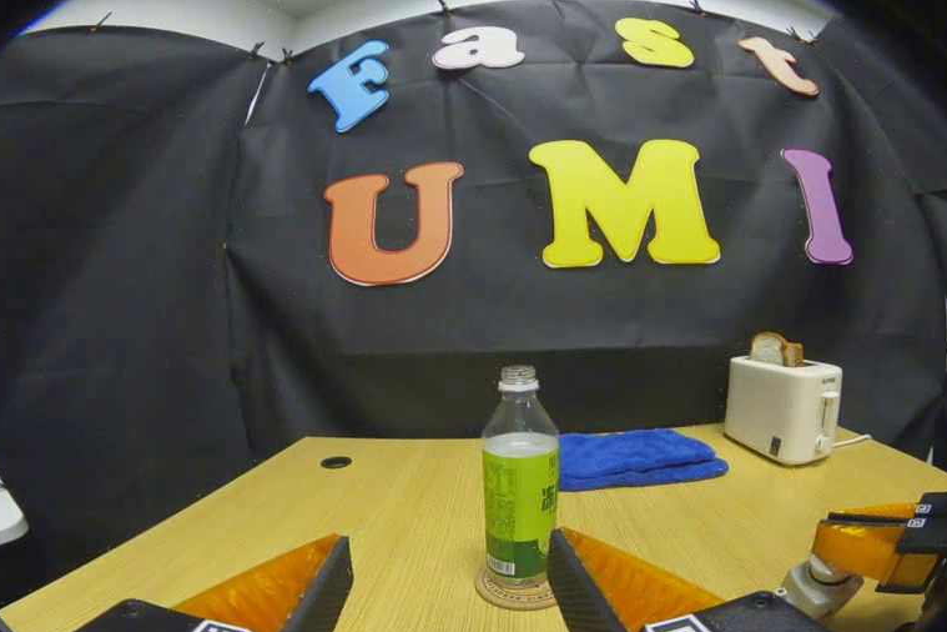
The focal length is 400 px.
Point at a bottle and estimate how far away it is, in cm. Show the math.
Location: (520, 432)
Opposite edges: (483, 476), (558, 476)
Size in pixels = 558 - 483 = 75 px
Physical size ≈ 5.2 cm
Distance from the camera = focal length * physical size / size in pixels = 400 * 5.2 / 75 = 27.7 cm
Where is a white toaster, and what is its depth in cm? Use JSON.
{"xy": [780, 420], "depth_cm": 41.9}
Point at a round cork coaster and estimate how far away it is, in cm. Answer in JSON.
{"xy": [530, 597], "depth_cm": 26.4}
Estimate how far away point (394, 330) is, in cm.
74.0
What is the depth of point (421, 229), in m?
0.710
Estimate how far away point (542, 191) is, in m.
0.653
